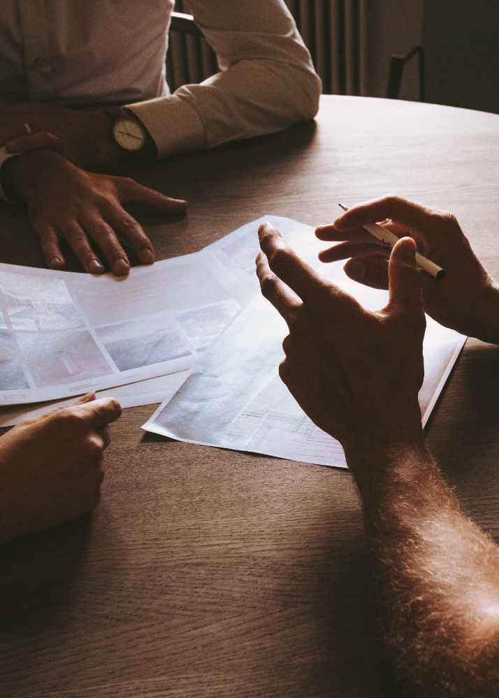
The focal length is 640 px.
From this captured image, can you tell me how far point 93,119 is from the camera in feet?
4.00

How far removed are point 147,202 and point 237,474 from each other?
0.61m

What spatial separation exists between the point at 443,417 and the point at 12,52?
1192mm

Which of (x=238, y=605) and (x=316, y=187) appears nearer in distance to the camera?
(x=238, y=605)

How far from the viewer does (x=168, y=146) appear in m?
1.21

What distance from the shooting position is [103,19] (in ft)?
4.42

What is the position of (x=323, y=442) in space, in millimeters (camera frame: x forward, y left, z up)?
(613, -70, -90)

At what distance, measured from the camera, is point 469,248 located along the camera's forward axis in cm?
74

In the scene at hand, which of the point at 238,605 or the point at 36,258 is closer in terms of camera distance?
the point at 238,605

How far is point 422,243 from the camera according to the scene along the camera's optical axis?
76 cm

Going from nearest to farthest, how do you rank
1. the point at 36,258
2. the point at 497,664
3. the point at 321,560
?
1. the point at 497,664
2. the point at 321,560
3. the point at 36,258

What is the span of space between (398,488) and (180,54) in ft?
8.70

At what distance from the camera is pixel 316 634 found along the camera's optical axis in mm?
440

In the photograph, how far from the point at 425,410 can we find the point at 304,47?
39.7 inches

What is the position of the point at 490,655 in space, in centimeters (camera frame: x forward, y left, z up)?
(41, -15, -19)

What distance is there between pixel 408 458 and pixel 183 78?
104 inches

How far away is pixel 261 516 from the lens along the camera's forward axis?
54 centimetres

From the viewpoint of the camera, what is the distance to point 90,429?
0.59 m

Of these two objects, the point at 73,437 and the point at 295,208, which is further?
the point at 295,208

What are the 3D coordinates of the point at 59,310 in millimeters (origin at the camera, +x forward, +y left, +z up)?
(819, 242, 50)

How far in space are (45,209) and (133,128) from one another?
283 mm

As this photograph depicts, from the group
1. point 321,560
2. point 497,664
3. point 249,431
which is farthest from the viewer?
point 249,431

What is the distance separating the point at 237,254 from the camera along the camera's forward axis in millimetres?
921
